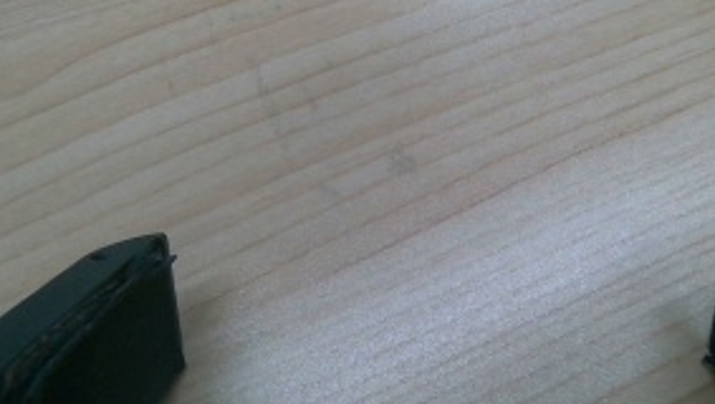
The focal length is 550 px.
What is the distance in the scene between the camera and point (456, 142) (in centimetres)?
11.6

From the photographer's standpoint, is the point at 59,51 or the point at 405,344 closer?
the point at 405,344

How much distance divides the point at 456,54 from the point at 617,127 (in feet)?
0.130

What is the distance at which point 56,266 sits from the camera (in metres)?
0.108

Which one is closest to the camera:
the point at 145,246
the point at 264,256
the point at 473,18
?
the point at 145,246

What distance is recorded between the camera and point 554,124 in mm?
117

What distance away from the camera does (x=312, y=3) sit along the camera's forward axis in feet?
0.453

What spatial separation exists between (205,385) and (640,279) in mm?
81

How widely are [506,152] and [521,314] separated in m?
0.035

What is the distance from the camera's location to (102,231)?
11.1cm

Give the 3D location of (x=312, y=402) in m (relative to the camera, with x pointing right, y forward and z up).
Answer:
(-0.008, 0.093, -0.034)

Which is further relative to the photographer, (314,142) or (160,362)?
(314,142)

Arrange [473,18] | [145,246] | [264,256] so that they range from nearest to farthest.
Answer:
1. [145,246]
2. [264,256]
3. [473,18]

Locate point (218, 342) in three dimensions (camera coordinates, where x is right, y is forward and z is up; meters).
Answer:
(-0.025, 0.099, -0.025)

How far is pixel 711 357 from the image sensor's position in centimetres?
9.2

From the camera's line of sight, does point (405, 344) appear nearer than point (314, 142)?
Yes

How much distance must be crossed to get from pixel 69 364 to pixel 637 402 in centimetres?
8.6

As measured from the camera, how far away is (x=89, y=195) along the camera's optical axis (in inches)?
4.54

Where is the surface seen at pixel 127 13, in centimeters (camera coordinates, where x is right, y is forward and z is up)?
(-5.6, 14.0, 4.6)

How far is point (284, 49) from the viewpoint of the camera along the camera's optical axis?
0.131 metres

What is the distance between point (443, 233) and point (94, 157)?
75mm

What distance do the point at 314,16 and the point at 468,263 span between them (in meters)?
0.073

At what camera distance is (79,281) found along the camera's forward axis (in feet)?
0.233
